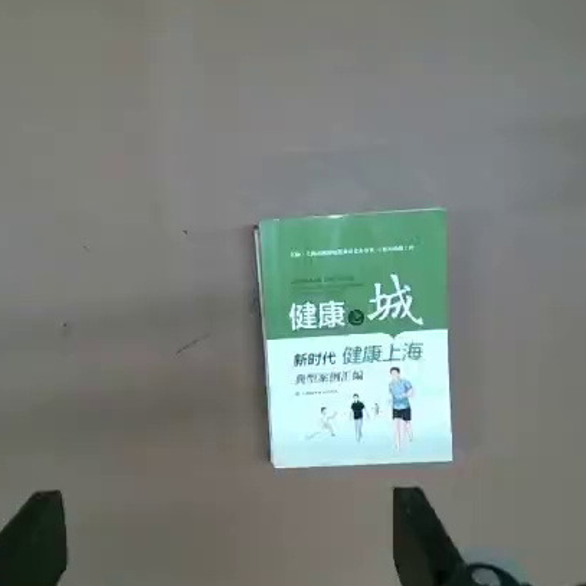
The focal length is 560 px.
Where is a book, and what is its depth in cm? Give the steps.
Location: (353, 285)
Edges: (350, 215), (359, 464)
Size in the image = sqrt((359 - 350)^2 + (464 - 215)^2) = 249 px
Physical size ≈ 23.8 cm
Distance from the camera = focal length * physical size / size in the image = 560 * 23.8 / 249 = 53.5 cm
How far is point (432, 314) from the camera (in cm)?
52.6
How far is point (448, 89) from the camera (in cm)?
54.9
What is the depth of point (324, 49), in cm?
54.6
